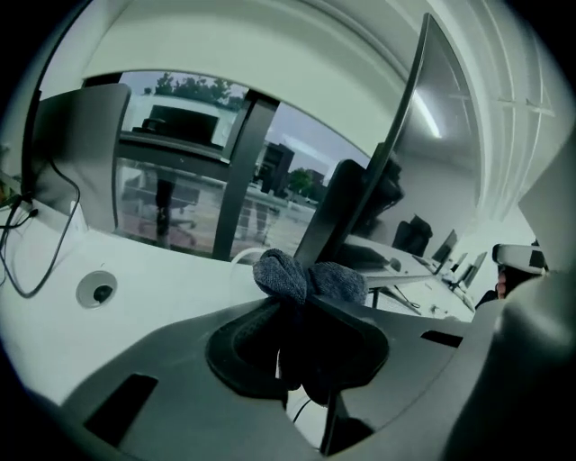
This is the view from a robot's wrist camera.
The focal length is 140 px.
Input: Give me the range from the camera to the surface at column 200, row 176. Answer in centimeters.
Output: About 44.1 cm from the camera.
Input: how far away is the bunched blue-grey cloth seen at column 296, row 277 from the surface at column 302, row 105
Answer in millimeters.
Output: approx 529 mm
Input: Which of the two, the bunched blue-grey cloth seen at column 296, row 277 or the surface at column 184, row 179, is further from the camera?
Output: It's the surface at column 184, row 179.
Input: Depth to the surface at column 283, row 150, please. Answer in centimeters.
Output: 45.3 cm.
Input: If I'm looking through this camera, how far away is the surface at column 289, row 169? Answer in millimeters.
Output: Close to 488 mm.
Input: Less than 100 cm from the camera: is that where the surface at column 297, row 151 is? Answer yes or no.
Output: yes
